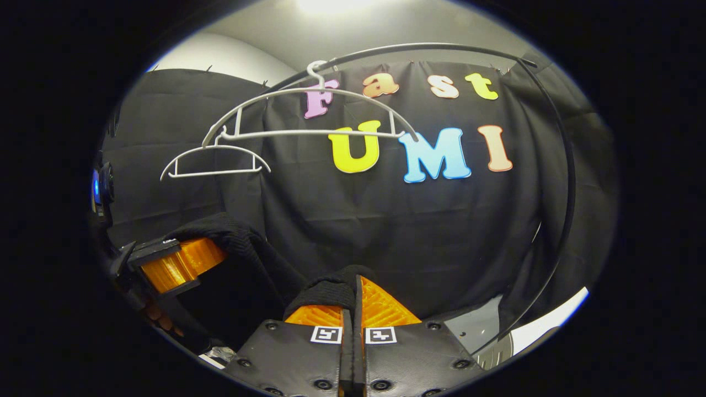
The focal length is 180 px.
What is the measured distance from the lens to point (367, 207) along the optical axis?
0.878m

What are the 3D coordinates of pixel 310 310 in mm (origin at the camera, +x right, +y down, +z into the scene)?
(-27, 74, 85)

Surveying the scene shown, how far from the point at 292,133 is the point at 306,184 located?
745 mm

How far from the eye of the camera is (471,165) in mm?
723

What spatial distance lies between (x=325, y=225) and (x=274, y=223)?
1.140 ft

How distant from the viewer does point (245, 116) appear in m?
0.908

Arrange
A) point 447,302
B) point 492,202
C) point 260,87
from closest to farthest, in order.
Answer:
1. point 492,202
2. point 447,302
3. point 260,87

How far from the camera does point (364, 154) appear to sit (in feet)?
2.932

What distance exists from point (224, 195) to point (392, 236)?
3.030ft

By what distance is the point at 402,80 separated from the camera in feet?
2.705

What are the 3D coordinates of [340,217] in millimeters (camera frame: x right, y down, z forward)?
(-78, 87, 910)

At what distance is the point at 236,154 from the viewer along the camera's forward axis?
0.849 m

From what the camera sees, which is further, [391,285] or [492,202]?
[391,285]

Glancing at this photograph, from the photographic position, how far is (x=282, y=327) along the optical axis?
0.197ft

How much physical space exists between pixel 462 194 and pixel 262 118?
55.74 inches

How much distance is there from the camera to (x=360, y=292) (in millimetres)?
109

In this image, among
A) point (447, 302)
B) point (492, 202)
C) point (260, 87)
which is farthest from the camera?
point (260, 87)

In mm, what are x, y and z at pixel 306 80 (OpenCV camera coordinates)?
(-377, -1078, 1008)

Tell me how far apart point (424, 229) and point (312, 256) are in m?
0.635

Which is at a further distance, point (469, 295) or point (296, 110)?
point (296, 110)

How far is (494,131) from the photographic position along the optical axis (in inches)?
25.55

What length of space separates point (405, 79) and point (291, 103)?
812 mm

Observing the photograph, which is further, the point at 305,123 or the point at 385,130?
the point at 305,123
